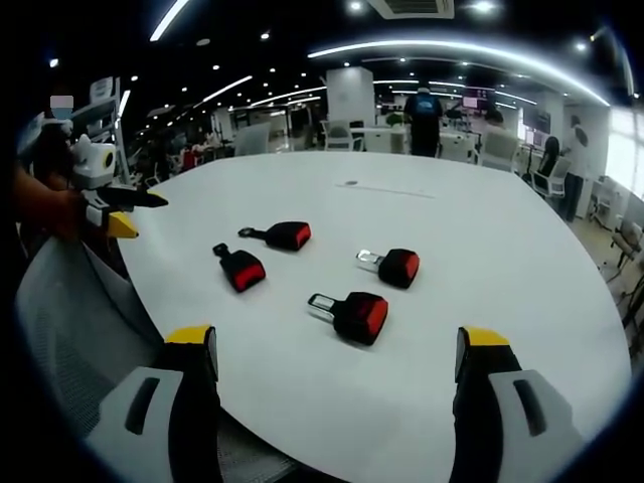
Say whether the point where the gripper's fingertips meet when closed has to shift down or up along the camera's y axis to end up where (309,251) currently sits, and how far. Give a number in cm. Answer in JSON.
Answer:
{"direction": "up", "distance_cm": 4.1}

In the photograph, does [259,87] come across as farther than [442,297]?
Yes

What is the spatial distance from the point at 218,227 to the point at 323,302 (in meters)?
0.366

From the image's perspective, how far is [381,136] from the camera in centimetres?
268.9

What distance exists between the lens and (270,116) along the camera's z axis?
568.6 cm

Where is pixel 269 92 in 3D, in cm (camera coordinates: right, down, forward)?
(-184.8, -465.0, 539.2)

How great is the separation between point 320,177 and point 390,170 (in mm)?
282

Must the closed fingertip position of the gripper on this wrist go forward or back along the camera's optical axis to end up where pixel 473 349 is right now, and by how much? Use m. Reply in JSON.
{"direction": "back", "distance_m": 0.071}

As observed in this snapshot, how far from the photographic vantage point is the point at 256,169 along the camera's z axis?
1.061 meters

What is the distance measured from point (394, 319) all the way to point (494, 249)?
0.851 ft

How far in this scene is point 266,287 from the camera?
292 mm

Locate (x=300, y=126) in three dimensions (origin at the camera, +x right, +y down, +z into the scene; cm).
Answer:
(-75.9, -314.7, 533.0)

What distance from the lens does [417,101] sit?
7.015ft

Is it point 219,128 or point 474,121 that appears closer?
point 474,121

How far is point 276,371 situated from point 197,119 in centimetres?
687.1

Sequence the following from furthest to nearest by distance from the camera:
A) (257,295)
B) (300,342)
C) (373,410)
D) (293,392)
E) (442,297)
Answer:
(257,295) > (442,297) > (300,342) > (293,392) > (373,410)

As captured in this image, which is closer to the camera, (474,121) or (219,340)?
(219,340)

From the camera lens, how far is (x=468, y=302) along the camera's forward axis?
8.85 inches

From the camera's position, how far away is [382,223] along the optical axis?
1.387 ft

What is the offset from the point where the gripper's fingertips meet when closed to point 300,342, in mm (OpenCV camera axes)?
(-34, 51, 86)

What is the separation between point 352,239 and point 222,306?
24.3 cm

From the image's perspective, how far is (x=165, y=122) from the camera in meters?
4.088

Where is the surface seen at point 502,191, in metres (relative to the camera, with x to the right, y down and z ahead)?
(0.646, -0.174, 0.575)

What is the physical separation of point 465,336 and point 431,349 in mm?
153

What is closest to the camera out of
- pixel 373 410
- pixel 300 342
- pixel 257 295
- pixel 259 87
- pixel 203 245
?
pixel 373 410

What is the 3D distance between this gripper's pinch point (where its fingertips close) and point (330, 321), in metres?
0.113

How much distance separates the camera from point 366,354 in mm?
191
